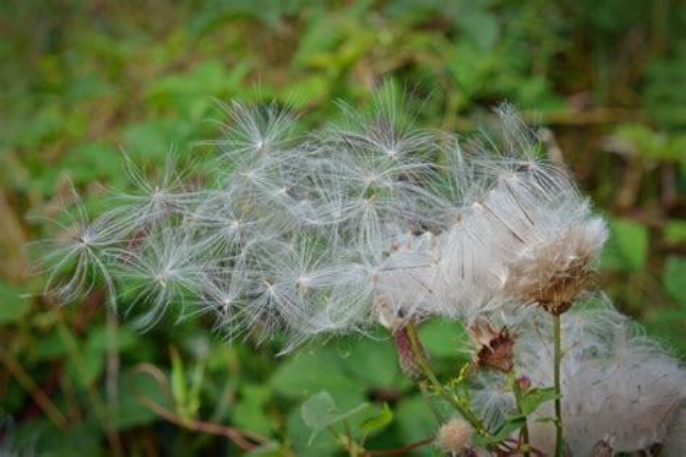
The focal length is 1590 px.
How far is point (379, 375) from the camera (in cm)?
57.2
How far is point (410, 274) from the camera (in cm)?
39.4
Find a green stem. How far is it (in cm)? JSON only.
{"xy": [439, 385], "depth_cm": 38.5}
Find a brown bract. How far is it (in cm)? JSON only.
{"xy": [553, 272], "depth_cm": 37.6}
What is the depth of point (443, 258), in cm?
39.3
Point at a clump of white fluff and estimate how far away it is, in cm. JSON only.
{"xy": [336, 227], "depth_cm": 41.5}
